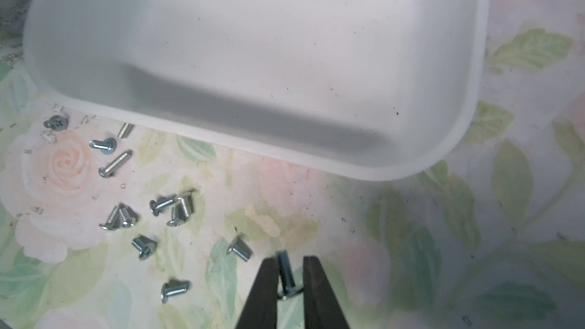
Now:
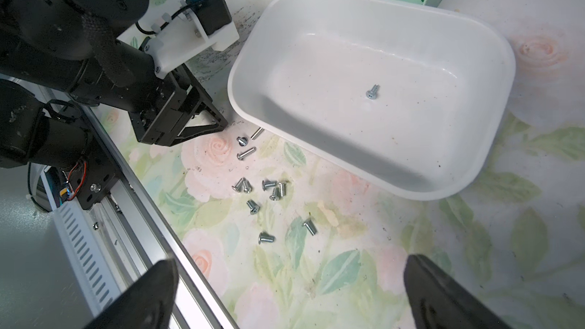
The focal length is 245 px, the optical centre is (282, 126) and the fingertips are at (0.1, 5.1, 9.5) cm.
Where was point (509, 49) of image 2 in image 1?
out of view
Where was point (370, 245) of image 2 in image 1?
[329, 248]
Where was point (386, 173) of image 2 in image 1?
[331, 142]
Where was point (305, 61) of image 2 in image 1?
out of view
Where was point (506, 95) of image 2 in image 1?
out of view
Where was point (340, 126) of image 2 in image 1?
[255, 89]
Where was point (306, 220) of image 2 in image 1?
[232, 242]
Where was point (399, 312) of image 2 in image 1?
[383, 327]
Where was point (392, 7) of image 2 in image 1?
out of view
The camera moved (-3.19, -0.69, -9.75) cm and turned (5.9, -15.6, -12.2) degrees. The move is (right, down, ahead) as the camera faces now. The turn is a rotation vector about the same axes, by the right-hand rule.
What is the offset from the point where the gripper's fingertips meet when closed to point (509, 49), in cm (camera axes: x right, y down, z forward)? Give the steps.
Match in image 1: out of view, so can't triangulate
Depth by eye: about 20.0 cm
Right of the camera: about 18.6 cm
Down from the camera: about -5.9 cm
Offset = (right, down, depth) - fingertips = (18.6, -5.9, 20.0) - (0.1, 5.1, 9.5) = (18.5, -11.0, 10.5) cm
Would the fingertips close on that exact spot? no
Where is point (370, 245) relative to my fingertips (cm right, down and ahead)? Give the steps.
Match in image 1: (329, 248)
Lens distortion: small
Corrected for the turn = (329, 248) rotated by (-5.9, 15.6, 12.2) degrees = (374, 310)
Parallax in y = 310 - 245 = 65 px
Pixels from centre = 310 - 126 = 184 px
Depth = (focal length * move down - pixels from centre * move ahead) / parallax = (245 * (-0.69) - 184 * (-9.75)) / 65 = (-169.05 - (-1794)) / 65 = 1624.95 / 65 = 25.0 cm
Right of the camera: about 8.9 cm
Down from the camera: about 11.3 cm
Offset = (right, down, depth) - fingertips = (8.9, 11.3, 25.0) - (0.1, 5.1, 9.5) = (8.8, 6.2, 15.5) cm
Would the fingertips close on that exact spot? no
